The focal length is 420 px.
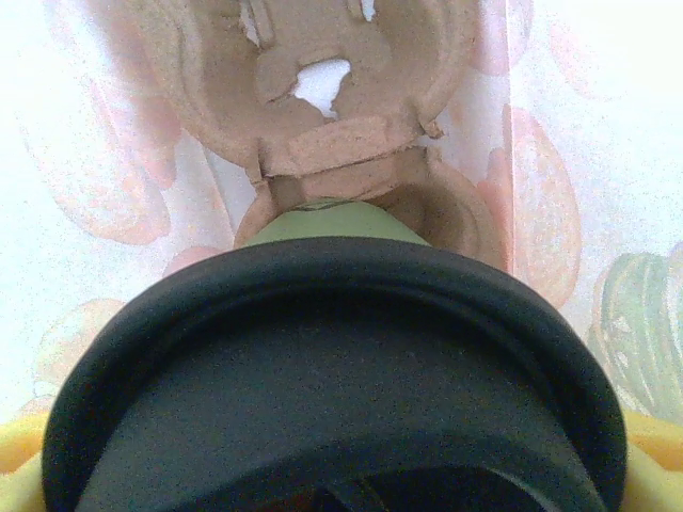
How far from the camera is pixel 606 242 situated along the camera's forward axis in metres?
0.204

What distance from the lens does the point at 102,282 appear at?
206mm

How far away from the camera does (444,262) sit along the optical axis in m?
0.062

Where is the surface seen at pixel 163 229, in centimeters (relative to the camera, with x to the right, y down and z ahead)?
(-8.6, -1.1, 19.6)

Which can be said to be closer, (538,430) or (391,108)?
(538,430)

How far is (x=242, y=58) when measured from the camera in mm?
156

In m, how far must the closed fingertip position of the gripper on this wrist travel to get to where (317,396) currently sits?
0.048

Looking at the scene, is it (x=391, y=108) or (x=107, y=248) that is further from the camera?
(x=107, y=248)

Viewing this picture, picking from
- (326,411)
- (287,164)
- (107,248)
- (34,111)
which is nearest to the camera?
(326,411)

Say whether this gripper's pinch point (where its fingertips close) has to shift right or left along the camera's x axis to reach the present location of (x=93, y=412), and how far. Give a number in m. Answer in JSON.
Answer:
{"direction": "left", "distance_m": 0.039}

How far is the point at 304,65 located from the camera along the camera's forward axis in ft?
0.528

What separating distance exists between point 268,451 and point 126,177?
177mm

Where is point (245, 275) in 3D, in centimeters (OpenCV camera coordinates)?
(-1.4, 0.3, 6.0)

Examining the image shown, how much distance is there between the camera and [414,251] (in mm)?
64

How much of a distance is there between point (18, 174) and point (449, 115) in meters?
0.193

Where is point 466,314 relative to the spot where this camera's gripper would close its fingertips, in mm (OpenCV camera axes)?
(19, -25, -28)

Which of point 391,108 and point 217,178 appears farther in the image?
point 217,178

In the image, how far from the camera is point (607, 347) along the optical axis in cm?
22.7

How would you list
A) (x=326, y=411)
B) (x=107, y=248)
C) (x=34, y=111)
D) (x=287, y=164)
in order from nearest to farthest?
(x=326, y=411) < (x=287, y=164) < (x=34, y=111) < (x=107, y=248)

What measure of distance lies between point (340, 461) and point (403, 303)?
26 mm

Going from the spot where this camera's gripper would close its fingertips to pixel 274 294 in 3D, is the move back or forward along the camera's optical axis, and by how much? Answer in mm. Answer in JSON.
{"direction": "back", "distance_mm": 31}

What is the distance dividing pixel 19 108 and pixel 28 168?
2.5 centimetres

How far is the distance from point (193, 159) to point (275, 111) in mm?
48

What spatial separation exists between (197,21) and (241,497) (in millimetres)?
150

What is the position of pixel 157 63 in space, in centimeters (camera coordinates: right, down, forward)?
(-6.7, -6.7, 14.7)

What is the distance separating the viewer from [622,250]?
0.206 m

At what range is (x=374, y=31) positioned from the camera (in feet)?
0.503
